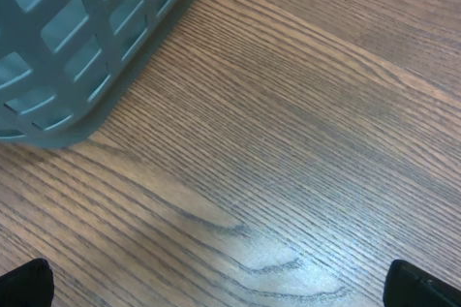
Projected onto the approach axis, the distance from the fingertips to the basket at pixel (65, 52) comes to 6 cm.
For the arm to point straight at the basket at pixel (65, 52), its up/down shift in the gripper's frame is 6 cm up.
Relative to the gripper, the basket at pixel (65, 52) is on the left.
